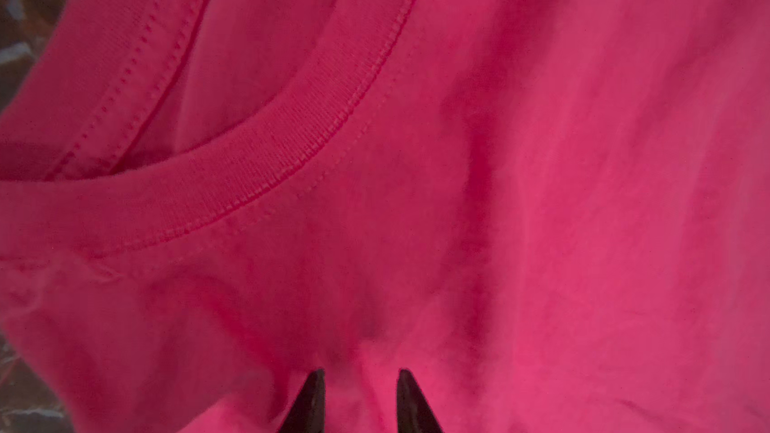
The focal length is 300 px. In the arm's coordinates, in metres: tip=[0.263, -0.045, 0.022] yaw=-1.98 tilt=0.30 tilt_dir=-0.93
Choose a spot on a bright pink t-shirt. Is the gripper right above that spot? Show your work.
Bright pink t-shirt: at (363, 162)
Where the gripper would land: (350, 359)
Error right in the picture ≈ 0.004 m
Error up in the picture ≈ 0.065 m
Picture right, in the arm's axes = (cos(yaw), sin(yaw)) = (cos(-1.98), sin(-1.98)) = (-0.398, -0.917)
Picture up, in the arm's axes = (-sin(yaw), cos(yaw)) = (0.917, -0.398)
Move = error right × picture right + error up × picture up = 0.004 × (-0.398, -0.917) + 0.065 × (0.917, -0.398) = (0.058, -0.030) m
Target = tip + move = (0.263, -0.045) + (0.058, -0.030) = (0.321, -0.075) m
Distance to move = √(0.058² + (-0.030)²) = 0.065 m
Lined up (within 0.02 m)? 0.065 ≥ 0.02, so no
